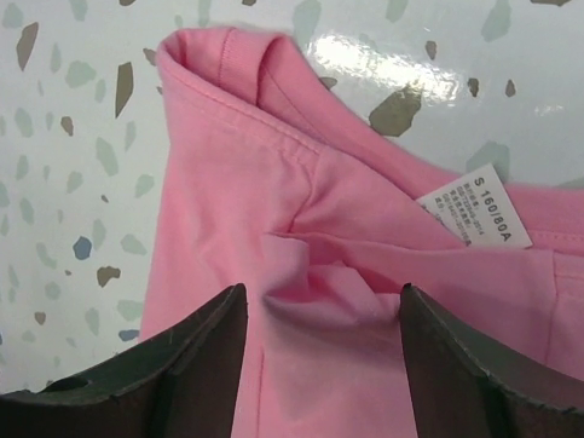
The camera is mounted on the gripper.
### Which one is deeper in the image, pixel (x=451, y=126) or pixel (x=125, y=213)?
Pixel (x=125, y=213).

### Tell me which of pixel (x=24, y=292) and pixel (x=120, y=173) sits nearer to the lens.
Pixel (x=120, y=173).

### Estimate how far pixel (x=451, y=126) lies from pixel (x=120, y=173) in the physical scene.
16.2 centimetres.

